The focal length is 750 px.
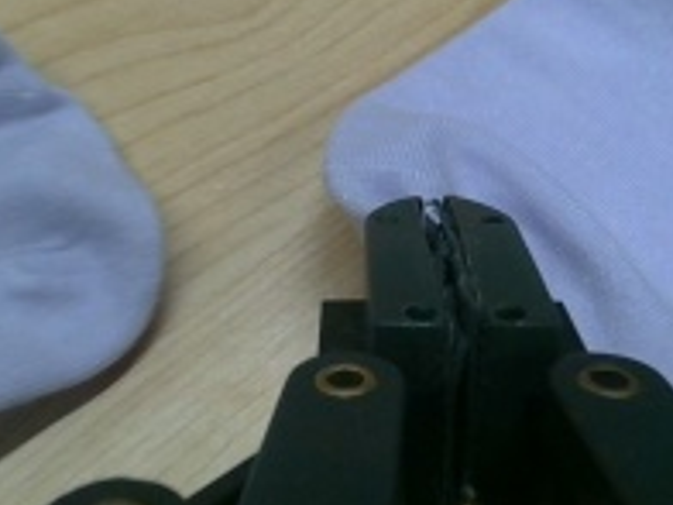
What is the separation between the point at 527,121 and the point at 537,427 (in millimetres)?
71

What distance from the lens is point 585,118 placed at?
0.442 feet

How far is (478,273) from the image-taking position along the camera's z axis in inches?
3.30

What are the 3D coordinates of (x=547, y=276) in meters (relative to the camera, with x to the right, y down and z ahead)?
(0.032, 0.004, 0.111)

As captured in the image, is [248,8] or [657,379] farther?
[248,8]

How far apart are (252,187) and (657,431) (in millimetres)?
95

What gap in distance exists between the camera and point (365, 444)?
0.205ft

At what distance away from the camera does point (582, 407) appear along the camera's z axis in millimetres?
66

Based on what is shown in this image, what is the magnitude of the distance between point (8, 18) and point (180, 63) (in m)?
0.04

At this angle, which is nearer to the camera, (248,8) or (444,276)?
(444,276)

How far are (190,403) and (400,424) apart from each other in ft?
0.23

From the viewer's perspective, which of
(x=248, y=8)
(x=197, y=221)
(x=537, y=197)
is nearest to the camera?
(x=537, y=197)

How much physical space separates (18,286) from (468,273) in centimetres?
8.0

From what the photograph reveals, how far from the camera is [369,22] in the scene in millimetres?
160

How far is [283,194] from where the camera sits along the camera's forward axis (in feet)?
0.47

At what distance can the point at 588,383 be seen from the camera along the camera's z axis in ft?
0.23

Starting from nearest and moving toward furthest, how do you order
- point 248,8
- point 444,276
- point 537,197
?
point 444,276
point 537,197
point 248,8

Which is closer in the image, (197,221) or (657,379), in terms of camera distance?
(657,379)

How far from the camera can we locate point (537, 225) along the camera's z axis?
0.11m

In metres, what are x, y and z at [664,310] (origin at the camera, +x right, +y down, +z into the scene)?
(0.049, 0.009, 0.109)

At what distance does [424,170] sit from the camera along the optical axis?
113 mm

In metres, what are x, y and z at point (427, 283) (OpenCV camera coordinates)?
(0.010, 0.003, 0.084)

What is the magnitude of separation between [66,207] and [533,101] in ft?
0.28
